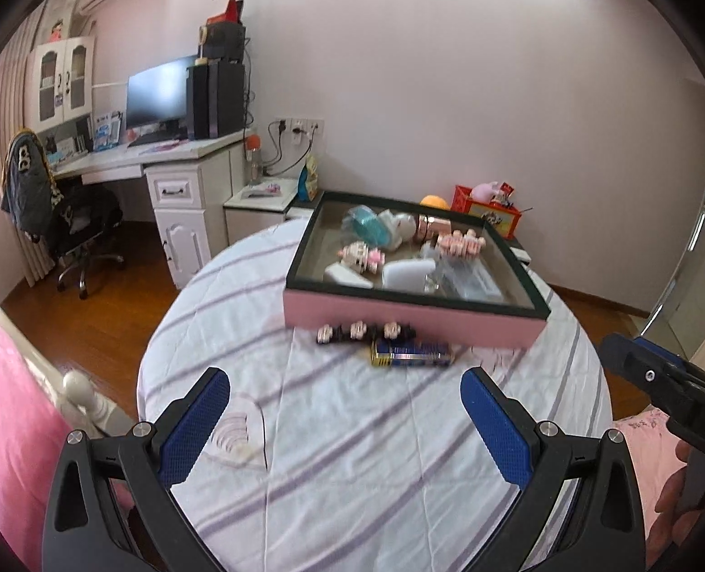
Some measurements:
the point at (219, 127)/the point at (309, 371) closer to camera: the point at (309, 371)
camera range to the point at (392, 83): 106.6 cm
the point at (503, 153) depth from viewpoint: 120.7 cm
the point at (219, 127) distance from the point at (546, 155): 167.1 cm
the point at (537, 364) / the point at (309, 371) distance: 25.1 cm
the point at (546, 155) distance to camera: 115.5 cm
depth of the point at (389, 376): 23.6 cm
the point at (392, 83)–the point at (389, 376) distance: 134.7 cm
